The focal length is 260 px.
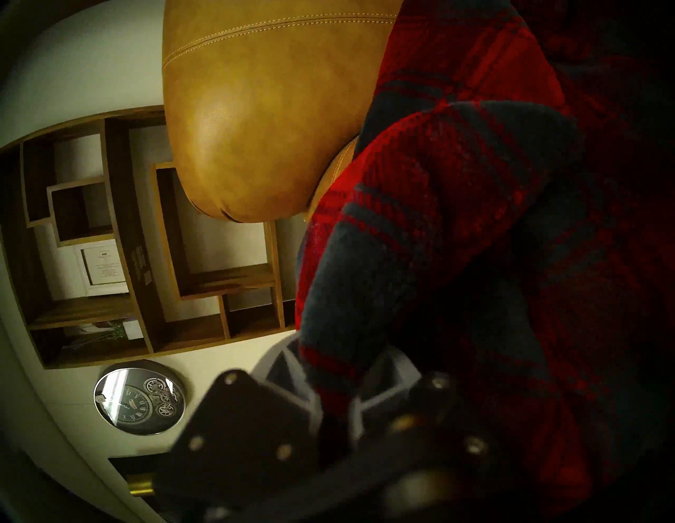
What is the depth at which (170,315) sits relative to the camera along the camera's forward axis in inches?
54.30

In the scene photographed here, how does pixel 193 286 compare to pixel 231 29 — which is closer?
pixel 231 29

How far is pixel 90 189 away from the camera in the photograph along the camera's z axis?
3.459ft

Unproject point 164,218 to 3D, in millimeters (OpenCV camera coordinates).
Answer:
(-726, -179, 1024)

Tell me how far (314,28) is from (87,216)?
146.6 cm

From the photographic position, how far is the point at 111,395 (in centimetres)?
129.4

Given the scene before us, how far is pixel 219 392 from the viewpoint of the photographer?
0.070 m

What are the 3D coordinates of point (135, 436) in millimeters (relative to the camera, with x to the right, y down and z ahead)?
(-1422, 1257, 1464)

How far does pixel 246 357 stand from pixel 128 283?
89.2 cm

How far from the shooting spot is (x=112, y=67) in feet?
2.989

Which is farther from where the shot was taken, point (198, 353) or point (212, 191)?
point (198, 353)

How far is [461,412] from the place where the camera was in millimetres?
64

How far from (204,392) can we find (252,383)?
76.47 inches

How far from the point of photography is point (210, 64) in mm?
317

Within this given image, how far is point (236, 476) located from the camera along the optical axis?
0.151 feet

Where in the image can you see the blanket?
[457, 205]

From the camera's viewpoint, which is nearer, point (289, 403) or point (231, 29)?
point (289, 403)

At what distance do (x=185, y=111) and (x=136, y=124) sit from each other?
99.4 cm
